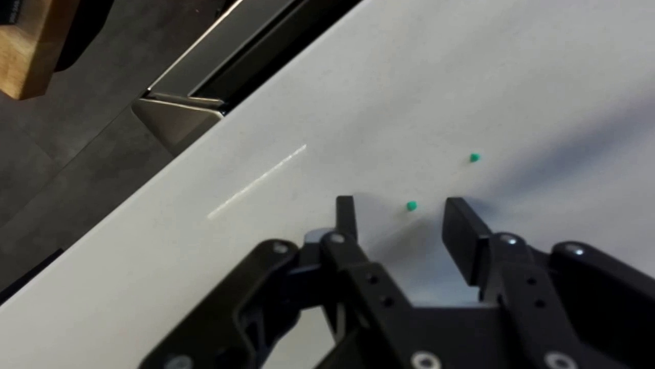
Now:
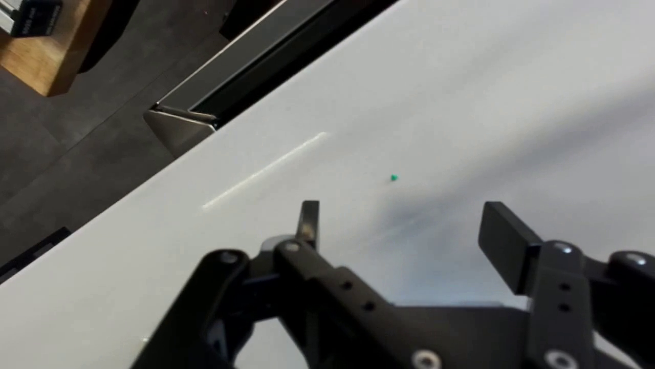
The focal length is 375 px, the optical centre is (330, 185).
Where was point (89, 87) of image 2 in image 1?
[80, 100]
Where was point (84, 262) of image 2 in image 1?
[71, 296]
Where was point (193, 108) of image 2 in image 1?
[194, 93]
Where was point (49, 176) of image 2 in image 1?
[46, 196]
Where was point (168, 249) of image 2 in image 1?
[176, 274]
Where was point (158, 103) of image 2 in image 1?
[150, 90]
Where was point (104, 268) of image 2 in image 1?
[96, 302]
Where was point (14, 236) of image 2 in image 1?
[14, 260]
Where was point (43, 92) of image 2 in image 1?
[14, 94]
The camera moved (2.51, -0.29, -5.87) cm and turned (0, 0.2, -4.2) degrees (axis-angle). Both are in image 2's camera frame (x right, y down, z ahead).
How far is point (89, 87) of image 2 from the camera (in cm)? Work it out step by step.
In image 1: (80, 100)
Lens distortion: small
With the camera's turn undone = (80, 100) rotated by (0, -0.2, 4.2) degrees = (85, 82)
Shift in y = 82 - 87 = -5 px, too small to triangulate
Depth ≈ 119.2 cm
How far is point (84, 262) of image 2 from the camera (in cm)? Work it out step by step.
In image 1: (71, 296)
Lens distortion: small
With the camera's turn undone = (71, 296) rotated by (0, -0.2, 4.2) degrees = (62, 277)
Shift in x = 62 - 84 = -22 px
Pixels from centre = 62 - 330 = -268 px
Depth = (focal length · move right - pixels from centre · move ahead) / shift = (375 · 2.51 - (-268) · (-5.87)) / (-22) = (941.25 - 1573.16) / (-22) = -631.91 / (-22) = 28.7 cm
